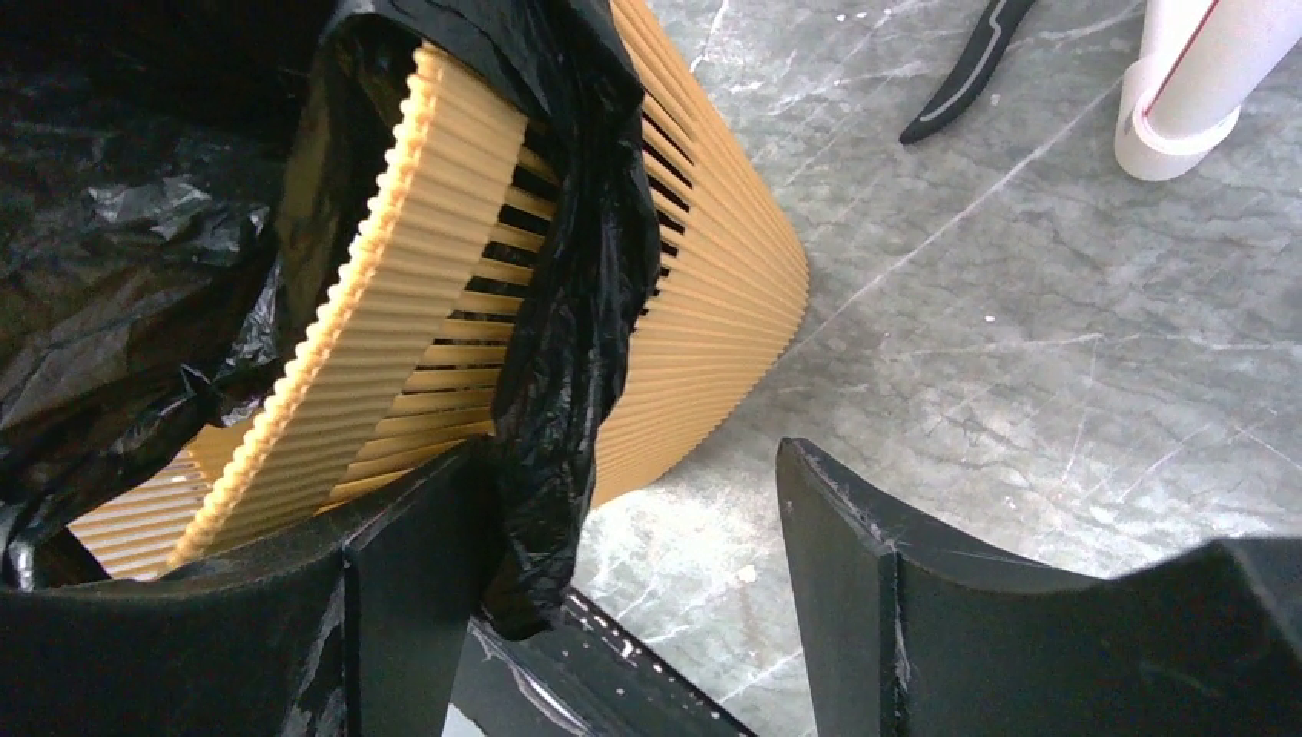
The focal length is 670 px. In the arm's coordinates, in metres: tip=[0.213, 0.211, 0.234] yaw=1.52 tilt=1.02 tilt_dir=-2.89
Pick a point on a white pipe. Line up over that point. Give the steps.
White pipe: pixel (1218, 42)
Where the gripper would land: (637, 449)
Error right in the image ≈ 0.137 m
Error up in the image ≈ 0.117 m
Image right, in the arm's axes = (cos(yaw), sin(yaw)) = (cos(1.52), sin(1.52)) = (0.051, 0.999)
Image up, in the arm's axes = (-sin(yaw), cos(yaw)) = (-0.999, 0.051)
Move = error right × image right + error up × image up = 0.137 × (0.051, 0.999) + 0.117 × (-0.999, 0.051) = (-0.110, 0.143) m
New position = tip + move = (0.213, 0.211) + (-0.110, 0.143) = (0.103, 0.354) m
Length of the move = √((-0.110)² + 0.143²) = 0.180 m
Lined up before moving (within 0.02 m)? 0.180 ≥ 0.02, so no
